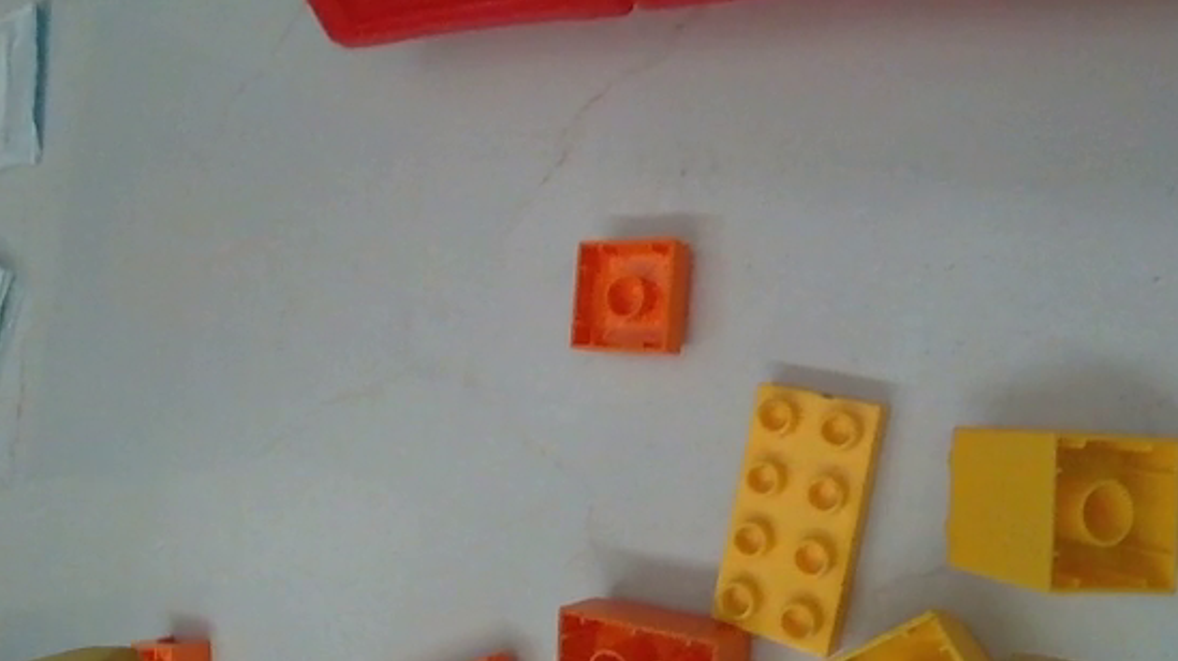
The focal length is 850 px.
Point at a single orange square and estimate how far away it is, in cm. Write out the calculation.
Position in the image: (629, 295)
Opposite edges: (576, 291), (687, 298)
Span in pixels = sqrt((687 - 576)^2 + (298 - 291)^2) = 111 px
Physical span: about 3.3 cm
Depth = focal length * physical span / span in pixels = 850 * 3.3 / 111 = 25.3 cm
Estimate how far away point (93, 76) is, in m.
0.448
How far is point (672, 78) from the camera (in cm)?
24.6
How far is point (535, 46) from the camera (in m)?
0.276
